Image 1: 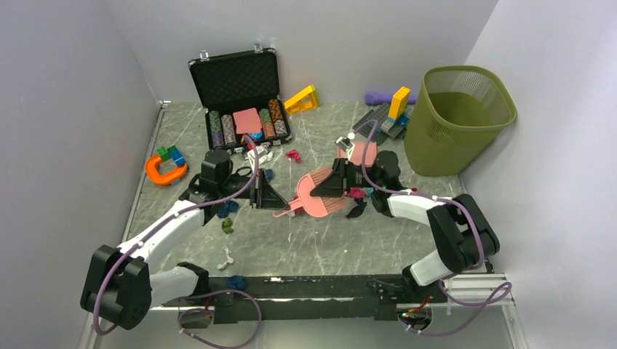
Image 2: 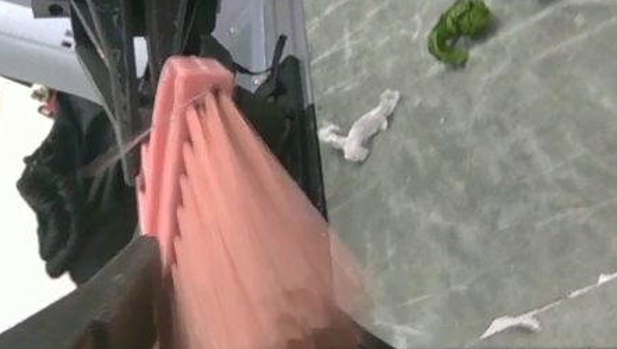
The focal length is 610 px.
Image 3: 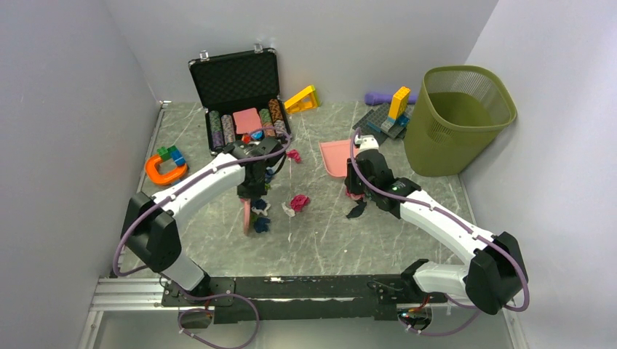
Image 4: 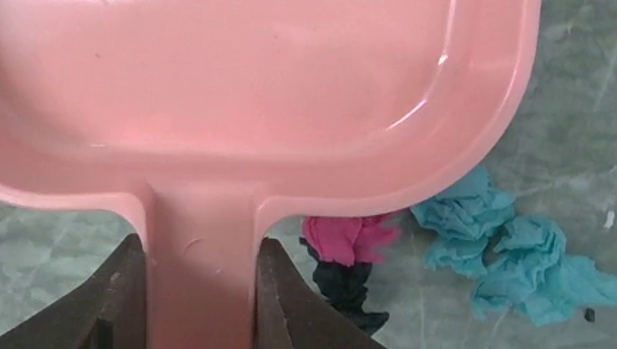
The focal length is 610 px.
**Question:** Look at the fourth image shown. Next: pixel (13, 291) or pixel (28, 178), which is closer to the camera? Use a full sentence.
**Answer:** Checking pixel (13, 291) against pixel (28, 178), the one with less depth is pixel (28, 178).

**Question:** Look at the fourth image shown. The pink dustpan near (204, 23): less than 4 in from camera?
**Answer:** no

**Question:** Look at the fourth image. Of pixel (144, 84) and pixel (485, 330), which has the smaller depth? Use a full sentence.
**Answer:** Between pixel (144, 84) and pixel (485, 330), the one that comes first in depth is pixel (144, 84).

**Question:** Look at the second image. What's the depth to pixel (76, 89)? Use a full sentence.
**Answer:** By my estimate, pixel (76, 89) is 19.1 in from the camera.

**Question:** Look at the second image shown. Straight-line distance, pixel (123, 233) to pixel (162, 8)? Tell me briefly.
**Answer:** Straight-line distance, pixel (123, 233) to pixel (162, 8): 23.1 in.

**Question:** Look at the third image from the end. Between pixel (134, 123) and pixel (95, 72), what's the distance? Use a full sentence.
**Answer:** The straight-line distance between pixel (134, 123) and pixel (95, 72) is 1.8 in.

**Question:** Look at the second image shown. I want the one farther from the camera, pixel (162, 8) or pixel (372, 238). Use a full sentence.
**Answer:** Of pixel (162, 8) and pixel (372, 238), the one sitting further away is pixel (372, 238).

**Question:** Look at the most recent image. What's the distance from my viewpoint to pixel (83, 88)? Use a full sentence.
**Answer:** Along the camera's viewing axis, pixel (83, 88) is 5.7 in out.

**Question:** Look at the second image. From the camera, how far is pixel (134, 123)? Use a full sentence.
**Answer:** Seen from the camera, pixel (134, 123) lies at a depth of 7.8 in.

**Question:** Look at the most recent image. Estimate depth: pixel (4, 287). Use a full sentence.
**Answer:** The distance from the camera to pixel (4, 287) comes out to 10.6 in.

